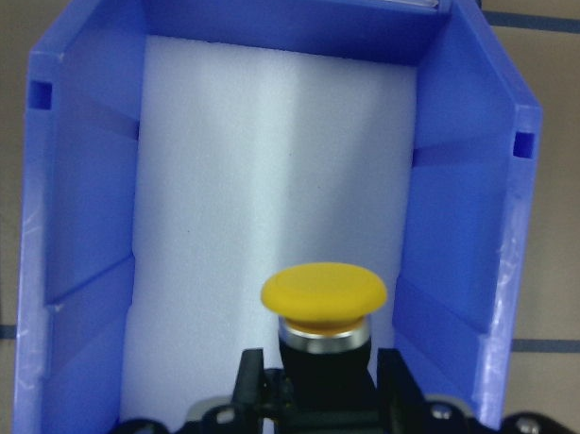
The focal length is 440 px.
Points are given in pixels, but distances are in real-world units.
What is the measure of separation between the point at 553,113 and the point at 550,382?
0.662 feet

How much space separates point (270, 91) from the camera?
277 millimetres

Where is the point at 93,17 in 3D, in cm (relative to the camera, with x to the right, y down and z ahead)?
(-8.4, -8.6, 18.7)

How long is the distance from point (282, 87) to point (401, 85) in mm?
77

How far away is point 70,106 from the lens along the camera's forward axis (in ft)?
0.571

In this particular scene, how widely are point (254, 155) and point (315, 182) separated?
0.141 feet

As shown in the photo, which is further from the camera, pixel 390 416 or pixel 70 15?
pixel 70 15

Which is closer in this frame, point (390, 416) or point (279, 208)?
point (390, 416)

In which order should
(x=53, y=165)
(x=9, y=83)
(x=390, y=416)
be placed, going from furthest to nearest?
(x=9, y=83), (x=53, y=165), (x=390, y=416)

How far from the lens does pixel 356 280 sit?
151 mm

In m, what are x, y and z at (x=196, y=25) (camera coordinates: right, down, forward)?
(-0.055, -0.114, 0.259)

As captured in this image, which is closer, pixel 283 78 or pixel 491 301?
pixel 491 301

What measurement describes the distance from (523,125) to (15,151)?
0.305m

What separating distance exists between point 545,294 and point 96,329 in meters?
0.306

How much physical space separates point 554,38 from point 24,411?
1.263 ft

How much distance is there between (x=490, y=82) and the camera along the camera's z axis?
0.197m

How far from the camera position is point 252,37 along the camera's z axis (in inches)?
10.50

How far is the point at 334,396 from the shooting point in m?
0.140

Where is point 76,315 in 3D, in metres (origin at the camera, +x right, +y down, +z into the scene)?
(-0.095, 0.044, 0.196)

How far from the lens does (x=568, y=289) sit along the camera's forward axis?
0.327m

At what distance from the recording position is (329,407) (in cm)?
13.7

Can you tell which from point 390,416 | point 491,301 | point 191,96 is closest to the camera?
point 390,416

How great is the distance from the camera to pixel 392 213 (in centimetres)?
28.7
